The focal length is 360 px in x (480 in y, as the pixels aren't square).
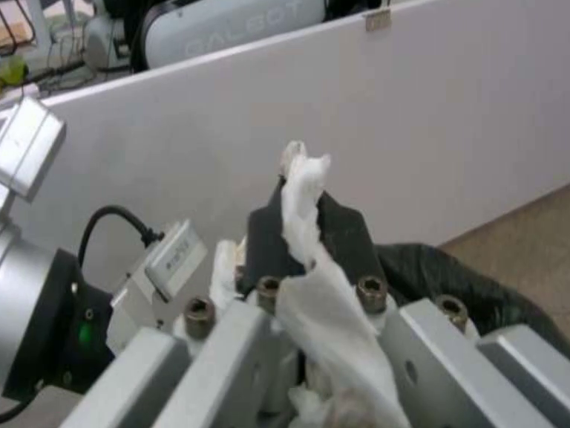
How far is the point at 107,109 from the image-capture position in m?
0.463

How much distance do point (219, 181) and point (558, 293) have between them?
667mm

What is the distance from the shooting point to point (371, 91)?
0.608 metres

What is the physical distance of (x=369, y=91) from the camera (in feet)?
1.993

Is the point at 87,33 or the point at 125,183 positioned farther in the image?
the point at 87,33

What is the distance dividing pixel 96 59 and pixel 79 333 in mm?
2375

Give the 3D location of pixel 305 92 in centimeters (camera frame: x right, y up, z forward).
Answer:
(3.1, 14.3, 56.4)

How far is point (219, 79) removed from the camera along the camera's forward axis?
50.7 cm

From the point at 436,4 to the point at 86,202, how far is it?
1.933ft

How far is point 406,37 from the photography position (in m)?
0.600

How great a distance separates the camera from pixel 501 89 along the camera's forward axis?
0.720m

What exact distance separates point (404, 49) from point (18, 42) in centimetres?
372.6

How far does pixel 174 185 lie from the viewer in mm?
534

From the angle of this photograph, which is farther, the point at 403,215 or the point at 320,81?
the point at 403,215

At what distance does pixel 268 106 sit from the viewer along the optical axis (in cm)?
54.9

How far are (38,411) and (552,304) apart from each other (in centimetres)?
92.3

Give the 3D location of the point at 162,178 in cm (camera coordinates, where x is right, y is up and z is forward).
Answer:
(-18.0, 4.0, 52.3)

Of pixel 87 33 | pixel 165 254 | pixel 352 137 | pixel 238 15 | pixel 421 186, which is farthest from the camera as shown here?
pixel 87 33

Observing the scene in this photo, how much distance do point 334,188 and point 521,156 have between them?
0.465 metres

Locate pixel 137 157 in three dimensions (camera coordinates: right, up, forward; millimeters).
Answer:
(-208, 61, 499)

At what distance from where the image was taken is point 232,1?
905 mm

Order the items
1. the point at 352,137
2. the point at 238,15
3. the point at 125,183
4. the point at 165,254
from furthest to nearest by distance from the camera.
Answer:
1. the point at 238,15
2. the point at 352,137
3. the point at 125,183
4. the point at 165,254

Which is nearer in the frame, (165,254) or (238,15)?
(165,254)
